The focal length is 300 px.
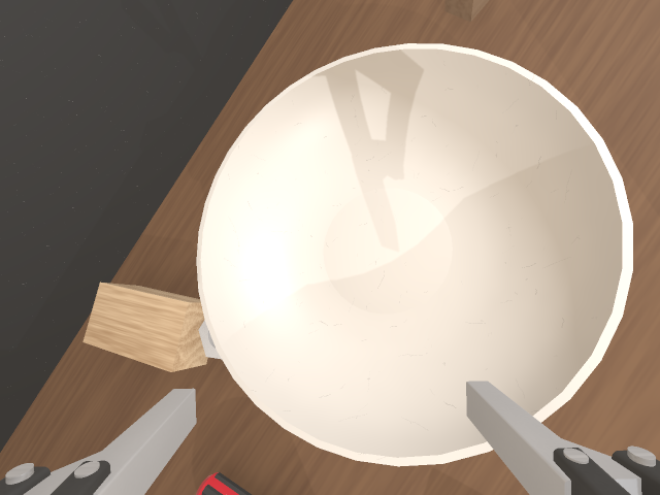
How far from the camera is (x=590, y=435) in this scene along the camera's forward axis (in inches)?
5.58

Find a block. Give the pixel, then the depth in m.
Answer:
[147, 326], 0.200 m

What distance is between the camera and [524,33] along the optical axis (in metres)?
0.19

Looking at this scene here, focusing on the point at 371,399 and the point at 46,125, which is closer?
the point at 371,399

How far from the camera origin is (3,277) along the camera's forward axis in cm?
48.2

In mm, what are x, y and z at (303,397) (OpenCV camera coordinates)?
(-13, 75, 153)

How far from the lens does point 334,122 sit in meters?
0.19

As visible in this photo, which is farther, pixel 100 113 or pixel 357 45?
pixel 100 113

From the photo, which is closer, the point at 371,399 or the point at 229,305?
the point at 371,399

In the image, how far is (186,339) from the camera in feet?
0.64

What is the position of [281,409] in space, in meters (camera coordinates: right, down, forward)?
(-0.023, 0.075, 0.141)

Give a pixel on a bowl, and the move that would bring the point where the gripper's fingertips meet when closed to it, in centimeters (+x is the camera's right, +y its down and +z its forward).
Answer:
(413, 251), offset (4.9, -5.6, 6.8)

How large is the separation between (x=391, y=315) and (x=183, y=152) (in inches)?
23.23

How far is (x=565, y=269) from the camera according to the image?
0.13 meters

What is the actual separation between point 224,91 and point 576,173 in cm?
64.1

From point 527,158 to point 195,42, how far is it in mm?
583

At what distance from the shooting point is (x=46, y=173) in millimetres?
456

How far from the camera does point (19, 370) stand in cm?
58.1

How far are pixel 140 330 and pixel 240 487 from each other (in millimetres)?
116
